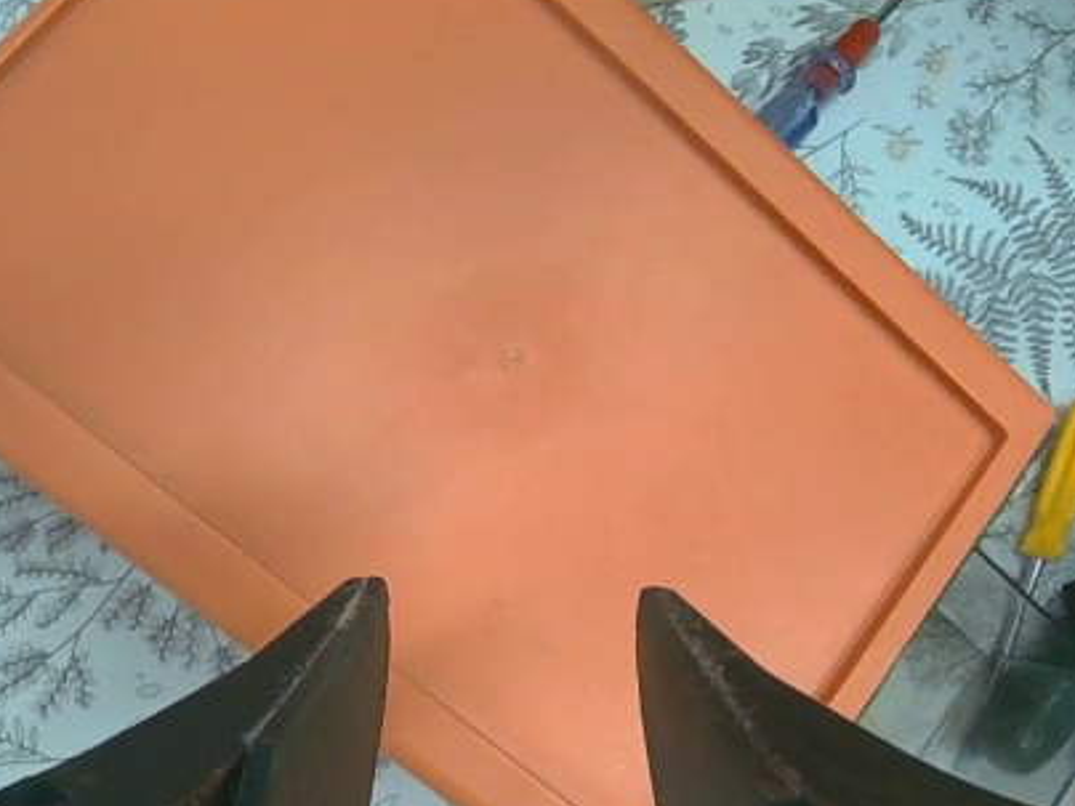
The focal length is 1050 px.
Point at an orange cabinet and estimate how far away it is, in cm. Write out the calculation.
Position in the image: (435, 339)
Edges: (46, 5), (897, 654)
Apparent size = √((897 - 46)² + (654 - 5)²) = 1070 px
True size ≈ 22.7 cm
Distance from the camera = focal length · true size / apparent size = 1050 · 22.7 / 1070 = 22.3 cm
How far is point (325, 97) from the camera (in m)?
0.216
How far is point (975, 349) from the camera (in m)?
0.250
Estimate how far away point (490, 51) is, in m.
0.225
